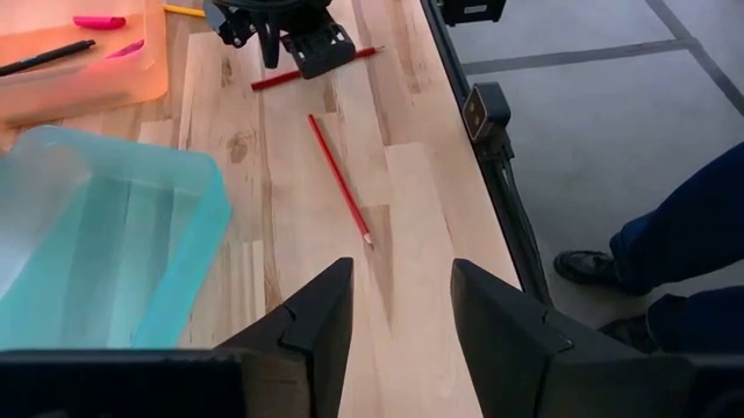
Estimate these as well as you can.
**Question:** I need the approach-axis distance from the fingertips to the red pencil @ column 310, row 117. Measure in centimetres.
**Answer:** about 33.5 cm

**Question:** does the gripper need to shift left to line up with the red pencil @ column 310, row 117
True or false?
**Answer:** true

